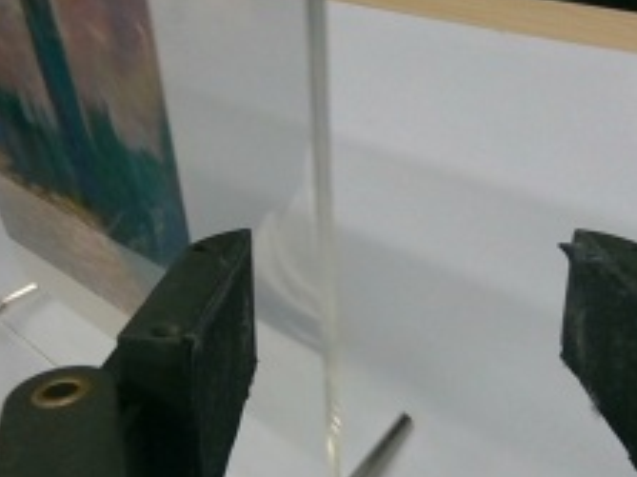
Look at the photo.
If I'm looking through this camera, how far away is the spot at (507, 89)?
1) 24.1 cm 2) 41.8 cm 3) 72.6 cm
2
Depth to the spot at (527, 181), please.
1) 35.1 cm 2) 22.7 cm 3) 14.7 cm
1
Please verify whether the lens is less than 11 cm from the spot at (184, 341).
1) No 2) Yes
2
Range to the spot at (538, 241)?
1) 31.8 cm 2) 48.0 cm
1
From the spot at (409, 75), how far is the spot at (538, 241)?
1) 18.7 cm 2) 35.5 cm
1
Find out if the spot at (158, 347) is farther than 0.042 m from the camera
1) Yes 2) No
1
